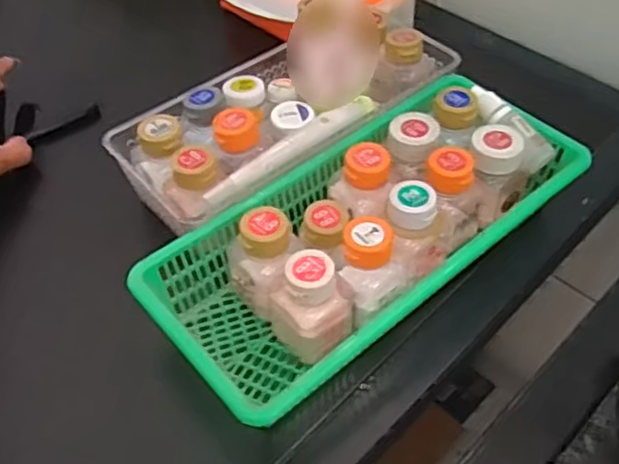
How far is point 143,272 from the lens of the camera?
0.39m

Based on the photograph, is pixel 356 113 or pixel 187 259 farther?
pixel 356 113

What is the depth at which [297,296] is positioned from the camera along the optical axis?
14.50 inches

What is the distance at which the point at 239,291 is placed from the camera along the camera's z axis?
1.443ft

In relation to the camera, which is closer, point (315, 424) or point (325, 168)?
point (315, 424)

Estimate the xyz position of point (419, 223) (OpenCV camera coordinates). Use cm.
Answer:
(6.7, -0.5, 39.9)

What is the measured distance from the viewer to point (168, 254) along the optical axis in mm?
402

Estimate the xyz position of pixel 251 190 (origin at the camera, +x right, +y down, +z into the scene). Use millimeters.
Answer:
(-39, -28, 435)

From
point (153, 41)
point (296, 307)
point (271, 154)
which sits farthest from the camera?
point (153, 41)

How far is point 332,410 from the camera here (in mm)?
392

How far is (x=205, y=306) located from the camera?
1.431ft

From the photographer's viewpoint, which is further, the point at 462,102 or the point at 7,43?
the point at 7,43

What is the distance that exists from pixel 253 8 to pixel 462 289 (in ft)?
1.08

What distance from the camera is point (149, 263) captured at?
0.39m

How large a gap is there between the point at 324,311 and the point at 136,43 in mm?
513

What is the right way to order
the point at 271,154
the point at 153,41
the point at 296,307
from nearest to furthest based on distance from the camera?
the point at 296,307
the point at 271,154
the point at 153,41

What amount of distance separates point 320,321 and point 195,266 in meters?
0.09

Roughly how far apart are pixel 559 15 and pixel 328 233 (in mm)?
327

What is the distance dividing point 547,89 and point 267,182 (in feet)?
1.00

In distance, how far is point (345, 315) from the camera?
39.5 cm

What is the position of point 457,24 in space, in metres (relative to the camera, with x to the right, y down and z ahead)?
(0.150, -0.211, 0.665)

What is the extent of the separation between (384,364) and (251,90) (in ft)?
0.74

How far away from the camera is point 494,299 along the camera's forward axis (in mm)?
442
